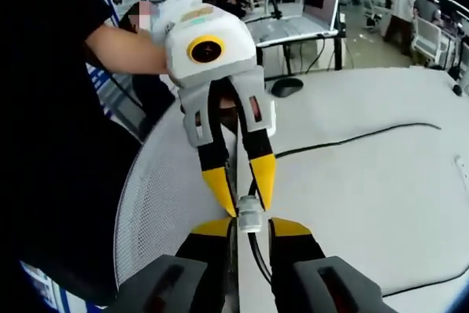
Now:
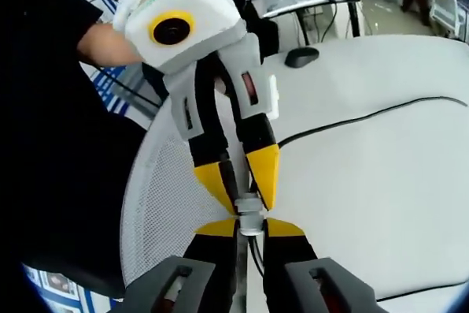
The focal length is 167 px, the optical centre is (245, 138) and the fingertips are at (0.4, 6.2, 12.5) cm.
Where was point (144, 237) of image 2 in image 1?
[138, 237]
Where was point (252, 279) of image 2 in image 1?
[243, 278]
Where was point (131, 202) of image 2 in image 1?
[127, 203]
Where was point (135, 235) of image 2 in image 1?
[130, 235]
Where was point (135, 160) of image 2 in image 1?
[133, 165]
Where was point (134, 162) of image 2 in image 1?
[132, 166]
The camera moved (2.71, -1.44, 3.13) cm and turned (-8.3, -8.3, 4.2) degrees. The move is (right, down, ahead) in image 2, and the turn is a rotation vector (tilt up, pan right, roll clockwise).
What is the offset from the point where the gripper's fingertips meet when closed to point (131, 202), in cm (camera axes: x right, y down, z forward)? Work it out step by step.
Match in image 1: (127, 203)
Lens distortion: large, but it mostly cancels out here
Without the rotation = (127, 203) rotated by (8.3, 8.3, -4.2) degrees = (168, 179)
Disparity in x = 168 - 131 = 37 px
Pixels from centre = 168 - 245 = -77 px
Depth = (focal length * move right - pixels from centre * move ahead) / disparity = (167 * 2.71 - (-77) * 3.13) / 37 = (452.57 - (-241.01)) / 37 = 693.58 / 37 = 18.7 cm
Right of the camera ≈ -16.3 cm
Down from the camera ≈ 9.2 cm
From the fingertips = (right, down, depth) - fingertips = (-16.3, 9.2, 18.7) - (0.4, 6.2, 12.5) = (-16.7, 3.0, 6.2) cm
Between the fingers? no
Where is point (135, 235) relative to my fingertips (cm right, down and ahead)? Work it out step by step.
Match in image 1: (130, 235)
Lens distortion: too large to triangulate
Estimated depth ≈ 15.7 cm
Right of the camera ≈ -14.5 cm
Down from the camera ≈ 12.8 cm
From the fingertips = (right, down, depth) - fingertips = (-14.5, 12.8, 15.7) - (0.4, 6.2, 12.5) = (-14.9, 6.6, 3.2) cm
Between the fingers? no
